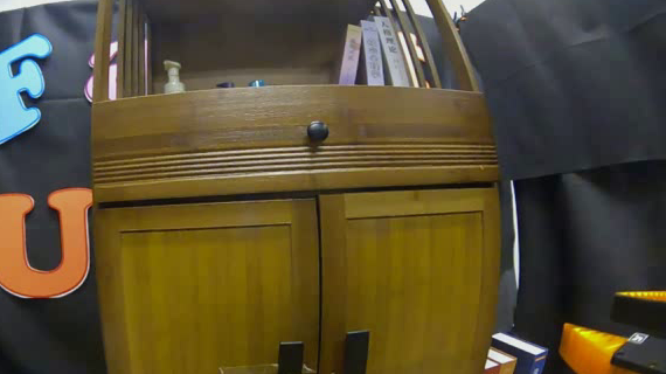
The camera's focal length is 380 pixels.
Tell me the distance from the viewpoint to point (402, 359). Measure in millimeters. No need to be exact. Answer: Roughly 481 mm.
Taking 800 mm as the threshold, is point (459, 313) beyond it from the camera? True or false? Answer: False
Which of these is closer to the viewer: point (255, 64) or point (389, 82)? Answer: That's point (389, 82).
What's the distance from my viewpoint to point (181, 264) (millimeters)? No need to be exact. Answer: 409 mm.
I need to know: is point (393, 73) over 390 mm from the camera? True or false? Answer: True
What's the depth of point (77, 200) in this frame (millimeters)? No need to be exact. Answer: I'd say 720 mm.
need distance point (393, 73) to point (181, 264)
Measure in millimeters. No need to be exact. Answer: Just about 584 mm.
